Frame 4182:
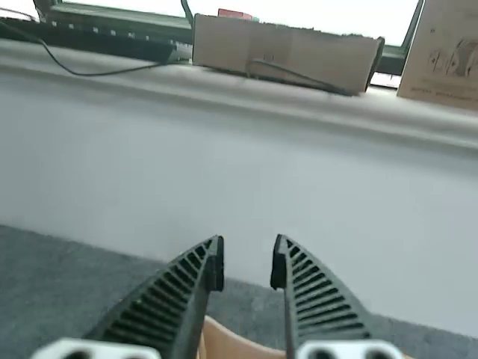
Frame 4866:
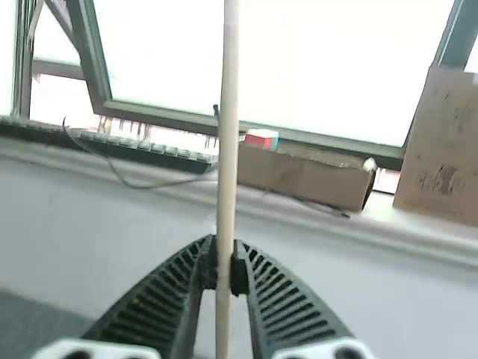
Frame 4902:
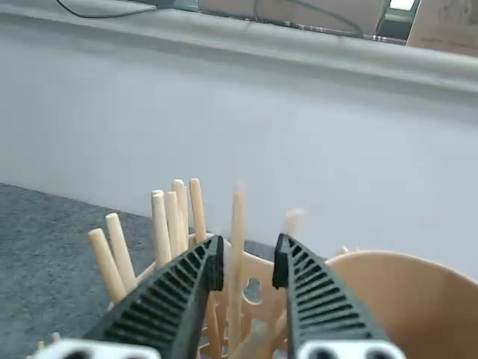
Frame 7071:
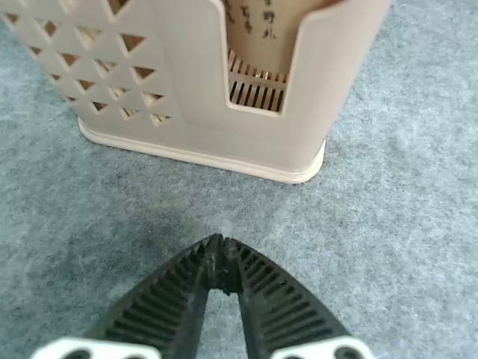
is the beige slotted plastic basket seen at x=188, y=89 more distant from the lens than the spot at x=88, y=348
Yes.

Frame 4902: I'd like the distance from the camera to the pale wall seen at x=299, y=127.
39.1 cm.

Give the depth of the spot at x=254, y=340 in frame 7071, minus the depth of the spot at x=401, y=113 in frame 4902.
-27.8 cm.

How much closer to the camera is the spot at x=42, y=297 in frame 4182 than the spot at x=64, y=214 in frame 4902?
7.1 cm.

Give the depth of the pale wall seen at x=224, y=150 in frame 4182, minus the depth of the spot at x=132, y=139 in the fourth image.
21.5 cm.

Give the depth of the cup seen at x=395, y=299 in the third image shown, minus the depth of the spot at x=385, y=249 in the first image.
-25.7 cm.

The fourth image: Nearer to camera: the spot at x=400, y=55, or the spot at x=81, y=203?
The spot at x=81, y=203.

